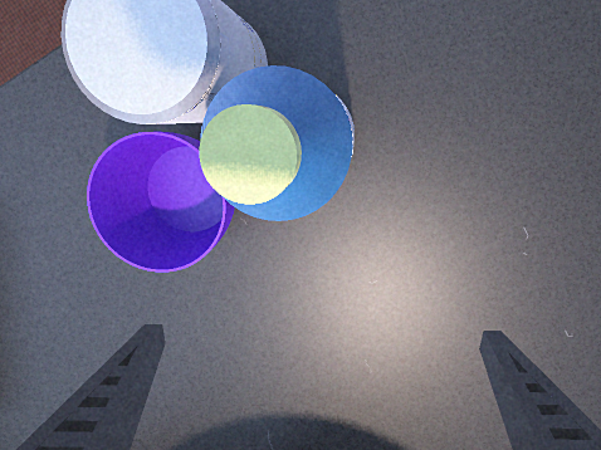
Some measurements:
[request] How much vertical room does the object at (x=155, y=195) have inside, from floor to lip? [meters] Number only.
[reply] 0.059
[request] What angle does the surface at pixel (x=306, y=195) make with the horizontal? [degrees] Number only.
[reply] 63
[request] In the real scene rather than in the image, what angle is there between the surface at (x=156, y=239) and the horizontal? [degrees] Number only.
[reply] 78
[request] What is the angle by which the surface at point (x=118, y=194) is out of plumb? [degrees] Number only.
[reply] 9
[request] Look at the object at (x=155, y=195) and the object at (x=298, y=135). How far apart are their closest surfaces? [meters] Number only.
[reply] 0.014
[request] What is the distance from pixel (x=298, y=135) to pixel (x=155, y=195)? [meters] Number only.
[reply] 0.196
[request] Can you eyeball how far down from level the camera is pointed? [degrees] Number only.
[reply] 77
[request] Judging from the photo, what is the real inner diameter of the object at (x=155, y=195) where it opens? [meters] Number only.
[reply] 0.075
